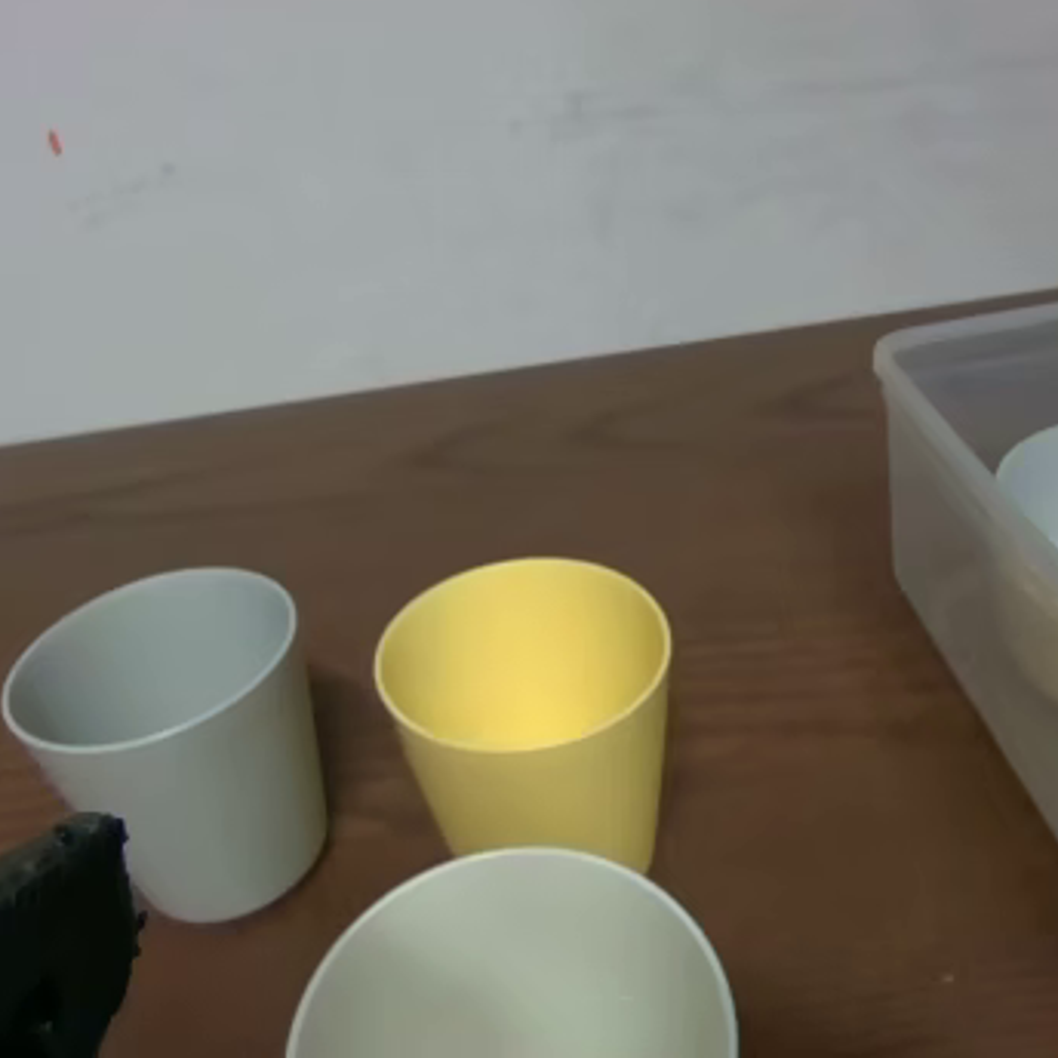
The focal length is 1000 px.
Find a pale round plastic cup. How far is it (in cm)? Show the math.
Pixel: (155, 699)
Edge pixels: (99, 598), (307, 869)
Apparent size = √((307 - 99)² + (869 - 598)²) = 342 px
Physical size ≈ 10.1 cm
Distance from the camera = focal length · physical size / apparent size = 1000 · 10.1 / 342 = 29.5 cm
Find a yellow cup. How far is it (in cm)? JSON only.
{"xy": [524, 653], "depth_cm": 30.0}
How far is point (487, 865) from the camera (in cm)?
20.3
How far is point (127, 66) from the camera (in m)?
0.489
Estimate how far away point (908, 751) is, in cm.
32.5
